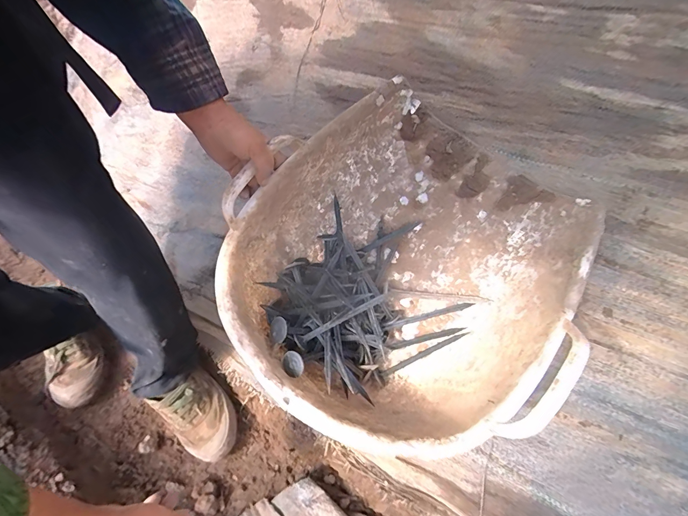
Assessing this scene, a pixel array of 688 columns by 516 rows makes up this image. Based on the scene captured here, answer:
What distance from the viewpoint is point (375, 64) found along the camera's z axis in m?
0.580

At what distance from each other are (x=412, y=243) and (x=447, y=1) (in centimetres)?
38.7

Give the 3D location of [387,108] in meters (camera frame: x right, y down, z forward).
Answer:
(0.060, -0.204, 0.461)

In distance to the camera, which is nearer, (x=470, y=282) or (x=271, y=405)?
(x=470, y=282)

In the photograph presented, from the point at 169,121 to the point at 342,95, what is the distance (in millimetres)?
426

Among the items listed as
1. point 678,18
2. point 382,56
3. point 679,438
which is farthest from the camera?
point 382,56

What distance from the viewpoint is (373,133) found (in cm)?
47.7

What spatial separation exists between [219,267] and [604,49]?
57.1cm

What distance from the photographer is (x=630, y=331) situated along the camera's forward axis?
0.409m

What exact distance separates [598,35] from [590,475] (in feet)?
1.837

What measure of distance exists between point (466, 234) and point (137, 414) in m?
0.712

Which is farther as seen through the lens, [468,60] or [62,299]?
[62,299]

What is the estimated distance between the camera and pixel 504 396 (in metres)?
0.368

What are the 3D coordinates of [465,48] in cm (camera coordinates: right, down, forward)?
(18.4, -31.9, 51.4)

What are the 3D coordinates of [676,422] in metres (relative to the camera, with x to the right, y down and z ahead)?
(0.383, 0.189, 0.388)

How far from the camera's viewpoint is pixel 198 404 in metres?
0.616

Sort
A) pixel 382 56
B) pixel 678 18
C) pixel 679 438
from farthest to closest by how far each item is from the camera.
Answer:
pixel 382 56
pixel 678 18
pixel 679 438

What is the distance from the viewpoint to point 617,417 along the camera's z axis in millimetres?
408

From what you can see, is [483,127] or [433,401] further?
[483,127]

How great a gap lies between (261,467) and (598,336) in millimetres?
581

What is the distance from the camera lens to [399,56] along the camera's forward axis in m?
0.572

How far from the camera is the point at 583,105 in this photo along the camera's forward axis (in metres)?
0.452

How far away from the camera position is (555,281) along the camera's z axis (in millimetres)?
414
